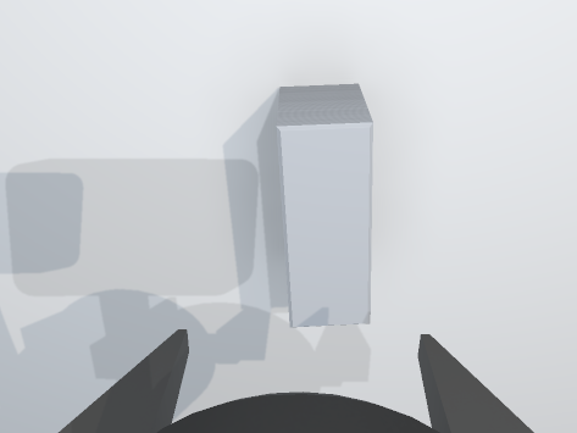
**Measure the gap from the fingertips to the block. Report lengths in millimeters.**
54

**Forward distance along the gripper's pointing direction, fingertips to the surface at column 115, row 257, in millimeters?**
95

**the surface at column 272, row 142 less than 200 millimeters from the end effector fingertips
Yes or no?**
Yes

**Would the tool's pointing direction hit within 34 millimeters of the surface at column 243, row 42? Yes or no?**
No

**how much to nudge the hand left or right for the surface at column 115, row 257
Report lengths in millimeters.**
left by 94

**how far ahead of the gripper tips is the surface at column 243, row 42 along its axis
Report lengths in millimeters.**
98

